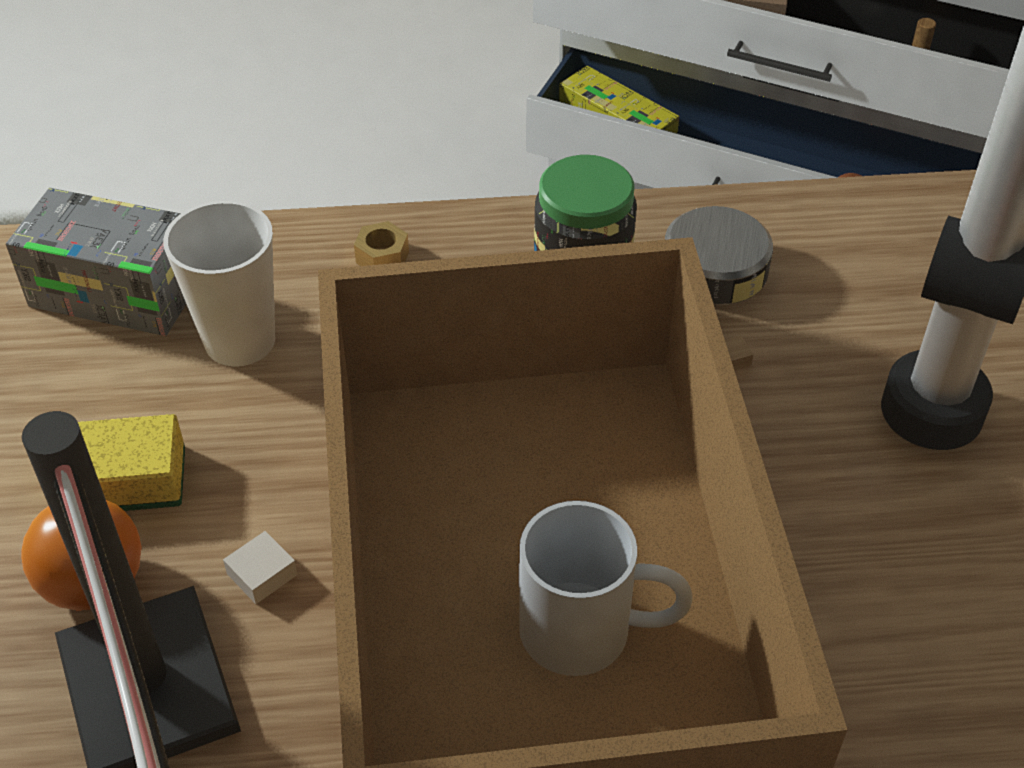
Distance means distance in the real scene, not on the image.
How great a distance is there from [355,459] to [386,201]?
4.944 ft

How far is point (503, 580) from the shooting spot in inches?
36.47

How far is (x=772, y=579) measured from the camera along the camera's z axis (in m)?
0.804

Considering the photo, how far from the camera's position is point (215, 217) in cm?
102.6

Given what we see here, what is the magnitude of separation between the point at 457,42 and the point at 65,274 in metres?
1.824

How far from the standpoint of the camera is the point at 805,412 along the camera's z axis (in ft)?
3.371

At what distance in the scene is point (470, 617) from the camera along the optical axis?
90.7 cm

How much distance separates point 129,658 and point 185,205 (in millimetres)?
1838

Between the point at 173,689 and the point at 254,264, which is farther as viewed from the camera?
the point at 254,264

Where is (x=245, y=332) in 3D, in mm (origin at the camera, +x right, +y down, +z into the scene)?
(-196, -38, 1029)

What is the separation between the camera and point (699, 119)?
93.72 inches

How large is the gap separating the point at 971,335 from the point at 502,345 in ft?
1.063

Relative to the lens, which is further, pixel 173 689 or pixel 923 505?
pixel 923 505

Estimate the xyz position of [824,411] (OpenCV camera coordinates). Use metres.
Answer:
(0.229, 0.020, 1.028)

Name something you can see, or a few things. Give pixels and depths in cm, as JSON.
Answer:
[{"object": "can", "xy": [727, 250], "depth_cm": 109.2}, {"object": "nut", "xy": [379, 240], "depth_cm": 114.0}]

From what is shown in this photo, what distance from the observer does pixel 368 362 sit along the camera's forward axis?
1.013m

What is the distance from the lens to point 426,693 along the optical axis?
871 millimetres
